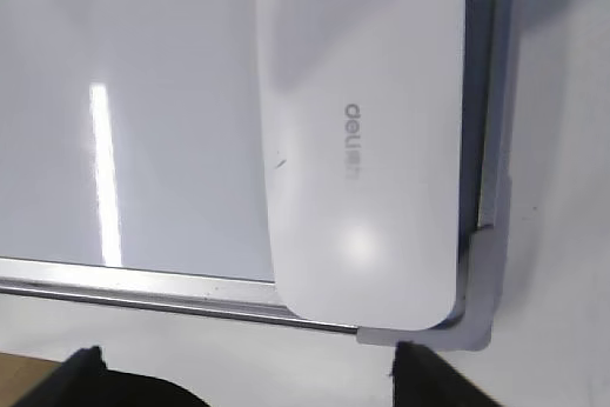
Are you pointing at the eraser located at (367, 154) closely enough that the miss is under 2.1 centimetres? Answer yes or no. Answer: No.
Still short of the eraser located at (367, 154) after the jaws advance 3.5 centimetres straight ahead? Answer yes or no. Answer: Yes.
